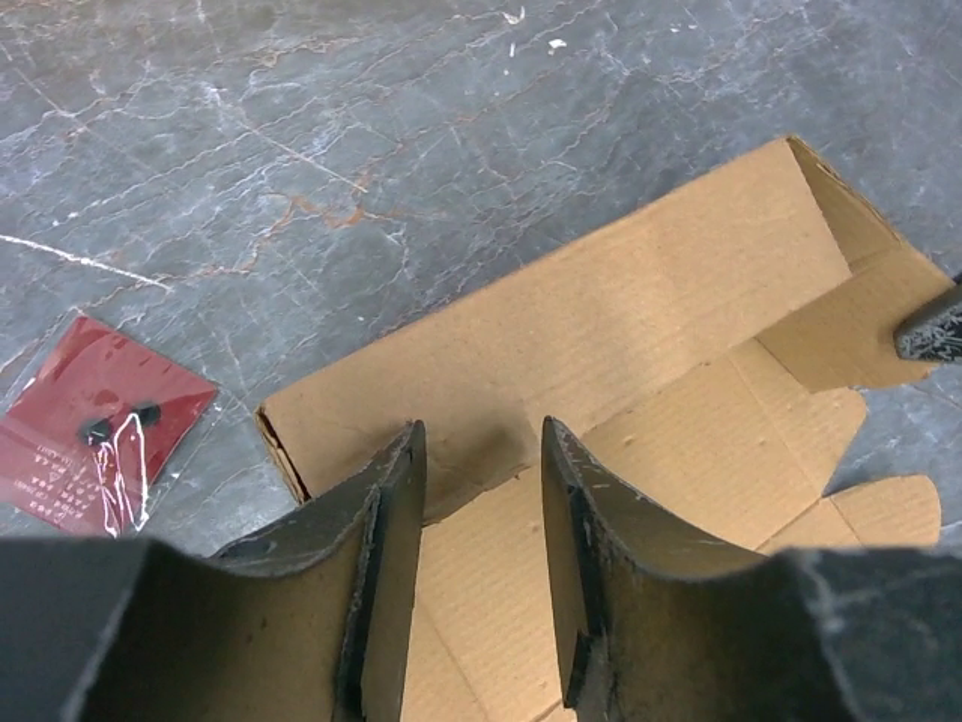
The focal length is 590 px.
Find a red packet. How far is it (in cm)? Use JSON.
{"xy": [92, 429], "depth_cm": 21.8}
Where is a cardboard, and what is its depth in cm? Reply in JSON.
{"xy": [699, 337], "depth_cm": 16.9}
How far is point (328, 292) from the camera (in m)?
0.24
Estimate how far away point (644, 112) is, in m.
0.29
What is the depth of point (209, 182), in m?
0.25
